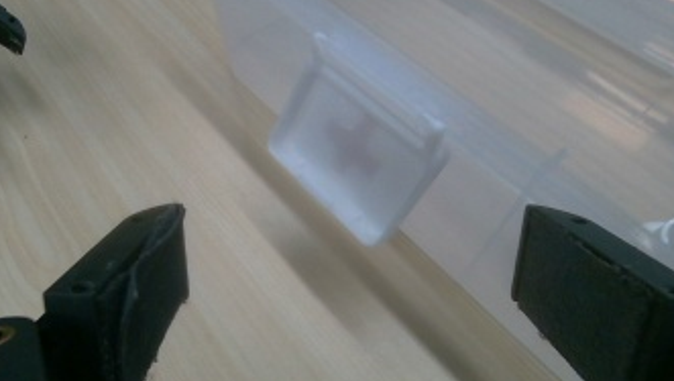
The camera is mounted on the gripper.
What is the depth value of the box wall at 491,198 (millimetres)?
159 mm
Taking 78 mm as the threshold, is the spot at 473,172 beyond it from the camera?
yes
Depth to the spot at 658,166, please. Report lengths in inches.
10.4 in
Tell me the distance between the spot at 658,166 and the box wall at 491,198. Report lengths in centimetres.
16.7 cm
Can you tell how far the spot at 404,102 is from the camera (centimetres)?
14.9 cm
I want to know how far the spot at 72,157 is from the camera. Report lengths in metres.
0.252 m
